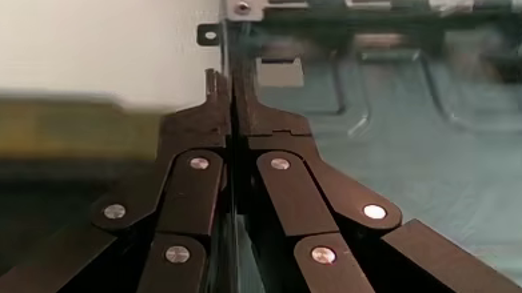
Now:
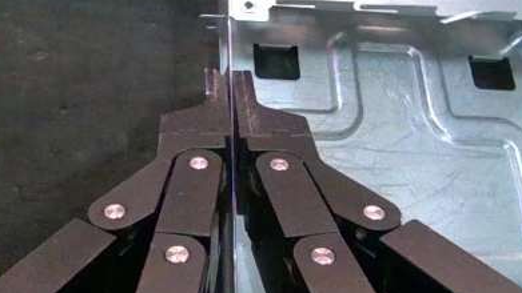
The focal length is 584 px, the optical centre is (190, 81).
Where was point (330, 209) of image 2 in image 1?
on the gripper
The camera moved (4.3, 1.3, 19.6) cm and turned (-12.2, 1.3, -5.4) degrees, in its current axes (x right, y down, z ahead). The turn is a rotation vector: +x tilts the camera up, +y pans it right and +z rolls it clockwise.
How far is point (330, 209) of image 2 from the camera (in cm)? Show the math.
Match in image 1: it moves with the camera, so can't triangulate
Depth by eye ≈ 10.2 cm
